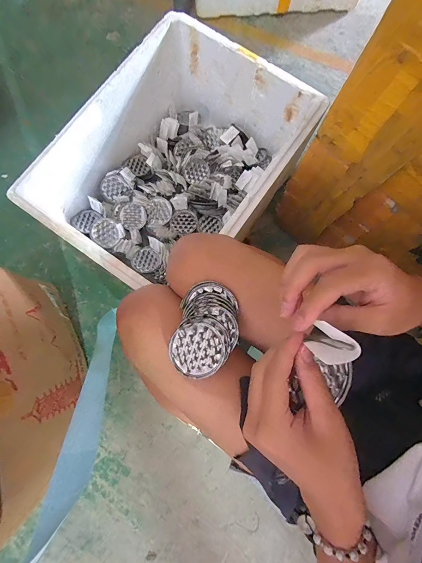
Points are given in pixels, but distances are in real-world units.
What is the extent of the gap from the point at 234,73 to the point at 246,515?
43.81 inches

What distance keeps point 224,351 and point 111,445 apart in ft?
1.918

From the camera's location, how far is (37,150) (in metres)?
0.938

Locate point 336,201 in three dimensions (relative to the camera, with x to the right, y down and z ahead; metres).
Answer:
(0.266, -0.170, 0.620)

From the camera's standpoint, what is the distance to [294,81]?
650 millimetres

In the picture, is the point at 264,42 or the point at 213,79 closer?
the point at 213,79

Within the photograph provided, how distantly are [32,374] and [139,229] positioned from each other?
43.6 centimetres

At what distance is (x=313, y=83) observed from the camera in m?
1.012

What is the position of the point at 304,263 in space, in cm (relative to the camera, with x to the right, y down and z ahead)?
(8.2, -1.6, 26.1)

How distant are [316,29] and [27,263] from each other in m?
1.279

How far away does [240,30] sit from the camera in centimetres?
100.9

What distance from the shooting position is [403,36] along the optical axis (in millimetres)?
331

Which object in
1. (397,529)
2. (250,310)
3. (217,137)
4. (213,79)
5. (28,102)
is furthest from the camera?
(28,102)

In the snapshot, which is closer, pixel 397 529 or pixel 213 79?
pixel 397 529

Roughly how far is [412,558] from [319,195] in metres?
0.582

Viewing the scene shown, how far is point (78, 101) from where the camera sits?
1.002m

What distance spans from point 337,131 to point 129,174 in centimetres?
51.9

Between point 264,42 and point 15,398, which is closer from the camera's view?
point 15,398

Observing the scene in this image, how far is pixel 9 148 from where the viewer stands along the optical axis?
92.8 cm

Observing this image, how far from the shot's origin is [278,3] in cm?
98.5

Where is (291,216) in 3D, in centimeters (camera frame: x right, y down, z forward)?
(21.7, -17.5, 79.0)

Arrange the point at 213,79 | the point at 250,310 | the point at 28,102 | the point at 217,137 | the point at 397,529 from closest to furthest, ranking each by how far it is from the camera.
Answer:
the point at 397,529
the point at 250,310
the point at 213,79
the point at 217,137
the point at 28,102

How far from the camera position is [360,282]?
23.7 cm
